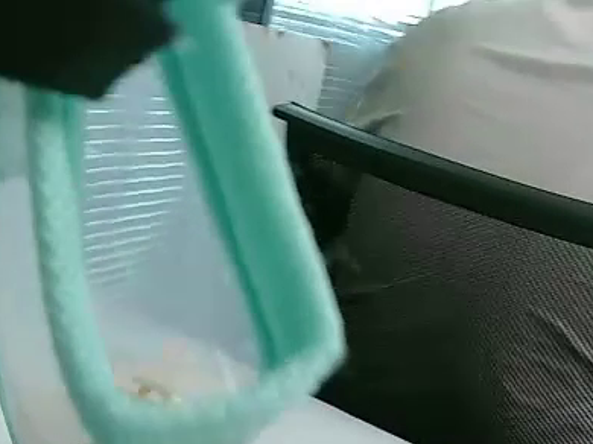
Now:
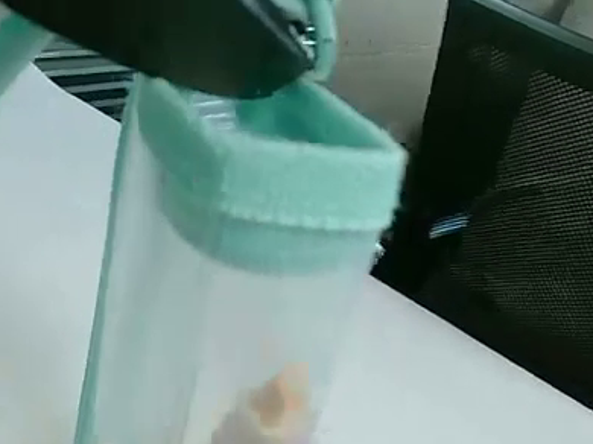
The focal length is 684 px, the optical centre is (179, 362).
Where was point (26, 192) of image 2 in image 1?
out of view
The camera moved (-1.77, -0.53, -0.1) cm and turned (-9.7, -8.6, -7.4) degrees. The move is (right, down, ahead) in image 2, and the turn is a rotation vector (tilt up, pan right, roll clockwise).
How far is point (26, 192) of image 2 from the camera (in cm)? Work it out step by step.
Same point in image 1: out of view, so can't triangulate
Depth ≈ 51.9 cm
